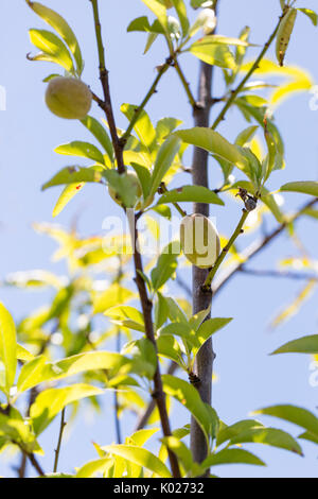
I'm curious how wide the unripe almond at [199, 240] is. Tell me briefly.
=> About 2.6 cm.
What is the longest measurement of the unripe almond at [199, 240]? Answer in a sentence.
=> It measures roughly 3.8 cm.
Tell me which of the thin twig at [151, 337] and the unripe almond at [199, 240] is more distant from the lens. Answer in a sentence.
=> The unripe almond lies farther out.
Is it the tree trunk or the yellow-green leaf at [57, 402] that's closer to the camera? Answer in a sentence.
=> The yellow-green leaf is closest.
